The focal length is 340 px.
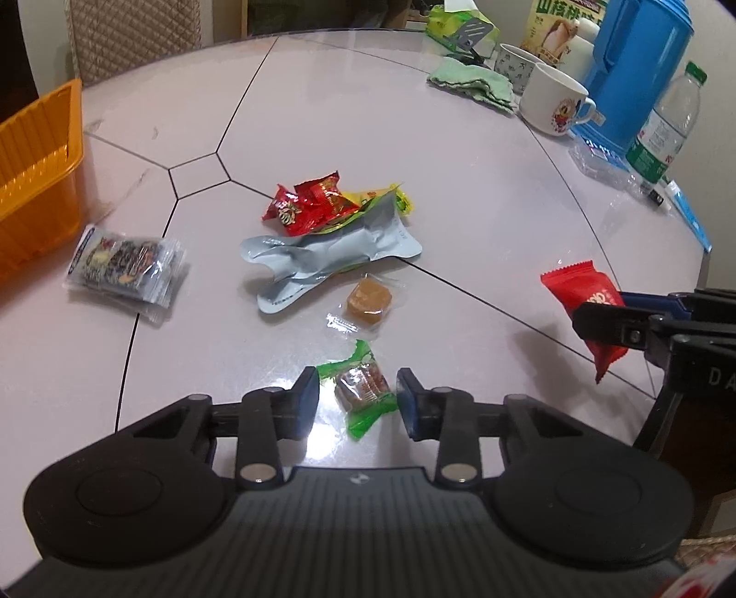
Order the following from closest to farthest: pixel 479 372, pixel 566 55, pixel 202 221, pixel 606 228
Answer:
1. pixel 479 372
2. pixel 202 221
3. pixel 606 228
4. pixel 566 55

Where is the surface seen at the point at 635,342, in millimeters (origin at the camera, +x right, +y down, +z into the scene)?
(125, 24, 116)

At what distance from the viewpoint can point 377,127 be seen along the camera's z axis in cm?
32.0

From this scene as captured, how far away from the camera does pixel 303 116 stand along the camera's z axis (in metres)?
0.315

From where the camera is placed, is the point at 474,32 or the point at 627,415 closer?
the point at 627,415

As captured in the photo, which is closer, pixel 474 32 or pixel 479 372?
pixel 479 372

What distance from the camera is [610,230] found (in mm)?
300

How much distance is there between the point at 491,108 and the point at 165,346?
0.471m

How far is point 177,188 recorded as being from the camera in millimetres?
238

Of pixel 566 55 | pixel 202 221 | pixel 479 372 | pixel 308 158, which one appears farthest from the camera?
pixel 566 55

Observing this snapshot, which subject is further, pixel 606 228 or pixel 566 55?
pixel 566 55

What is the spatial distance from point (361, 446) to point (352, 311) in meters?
0.075

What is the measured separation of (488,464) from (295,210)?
0.631 feet

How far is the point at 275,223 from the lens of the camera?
0.231 metres

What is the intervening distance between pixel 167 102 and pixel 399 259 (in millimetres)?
334

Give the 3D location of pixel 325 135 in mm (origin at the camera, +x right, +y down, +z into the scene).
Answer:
(-31, -146, 298)

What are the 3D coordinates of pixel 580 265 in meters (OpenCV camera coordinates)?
(0.126, -0.015, 0.166)

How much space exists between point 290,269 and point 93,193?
210 millimetres

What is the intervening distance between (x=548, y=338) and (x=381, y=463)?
0.145m

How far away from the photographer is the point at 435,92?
397 millimetres

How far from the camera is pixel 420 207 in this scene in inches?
10.27

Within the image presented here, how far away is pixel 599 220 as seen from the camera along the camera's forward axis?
30.5 cm

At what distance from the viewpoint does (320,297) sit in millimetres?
205
